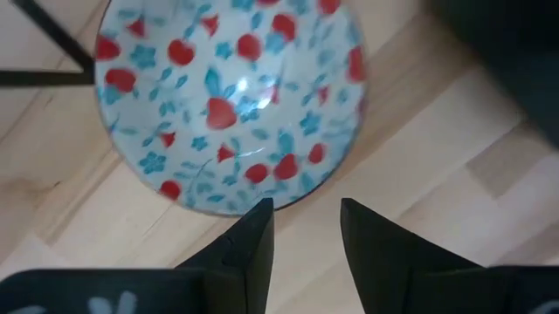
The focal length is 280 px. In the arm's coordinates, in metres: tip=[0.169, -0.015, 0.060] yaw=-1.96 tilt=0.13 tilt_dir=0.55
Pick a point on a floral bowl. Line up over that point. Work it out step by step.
Floral bowl: at (229, 98)
Spot straight below the gripper: (308, 183)
Gap right in the picture ~ -0.048 m
Gap up in the picture ~ 0.035 m
Picture right, in the arm's axes = (cos(yaw), sin(yaw)) = (cos(-1.96), sin(-1.96)) = (-0.379, -0.925)
Picture up, in the arm's axes = (-sin(yaw), cos(yaw)) = (0.925, -0.379)
Move = gap right * picture right + gap up * picture up = -0.048 * (-0.379, -0.925) + 0.035 * (0.925, -0.379) = (0.051, 0.031) m
Goal = tip + move = (0.169, -0.015) + (0.051, 0.031) = (0.220, 0.016) m
Distance to move = sqrt(0.051**2 + 0.031**2) = 0.060 m
Lined up to begin with (within 0.02 m)? 0.060 >= 0.02, so no
